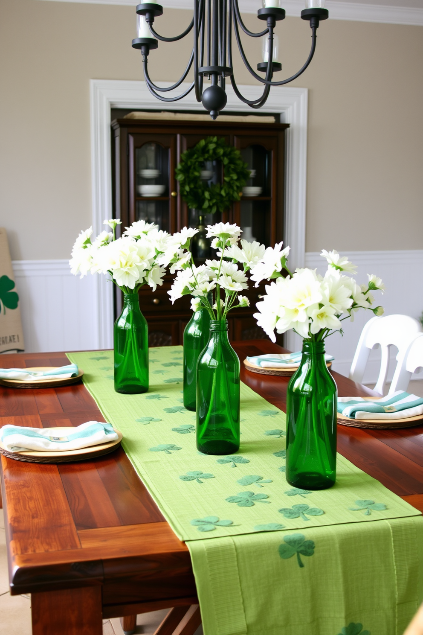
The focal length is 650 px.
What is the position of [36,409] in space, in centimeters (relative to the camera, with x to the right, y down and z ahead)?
(-47, 25, 175)

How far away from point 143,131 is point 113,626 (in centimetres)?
286

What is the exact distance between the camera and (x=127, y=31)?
13.5 feet

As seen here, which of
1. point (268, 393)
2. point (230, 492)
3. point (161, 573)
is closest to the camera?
point (161, 573)

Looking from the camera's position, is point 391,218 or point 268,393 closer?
point 268,393

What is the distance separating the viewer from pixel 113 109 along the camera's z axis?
14.1 ft

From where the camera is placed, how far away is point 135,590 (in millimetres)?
978

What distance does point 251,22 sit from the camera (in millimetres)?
4348

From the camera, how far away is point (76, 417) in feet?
5.46

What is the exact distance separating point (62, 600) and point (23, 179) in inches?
137

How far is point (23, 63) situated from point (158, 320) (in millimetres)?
1777

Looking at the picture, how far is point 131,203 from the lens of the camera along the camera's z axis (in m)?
4.03

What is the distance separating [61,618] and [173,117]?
3517 mm

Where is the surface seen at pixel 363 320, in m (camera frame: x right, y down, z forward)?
(1.16, 0.02, 4.96)

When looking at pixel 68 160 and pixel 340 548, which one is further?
pixel 68 160

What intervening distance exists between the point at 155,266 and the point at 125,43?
9.55 ft

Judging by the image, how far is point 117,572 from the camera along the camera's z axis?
3.16ft

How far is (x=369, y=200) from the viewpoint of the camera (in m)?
4.79

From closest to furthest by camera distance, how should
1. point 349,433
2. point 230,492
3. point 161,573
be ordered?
1. point 161,573
2. point 230,492
3. point 349,433

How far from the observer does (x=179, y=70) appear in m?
4.27

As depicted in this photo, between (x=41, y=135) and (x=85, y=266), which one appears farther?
(x=41, y=135)

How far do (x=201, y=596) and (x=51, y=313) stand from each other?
11.4ft

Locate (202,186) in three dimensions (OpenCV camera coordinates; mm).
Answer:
(-55, -829, 4117)
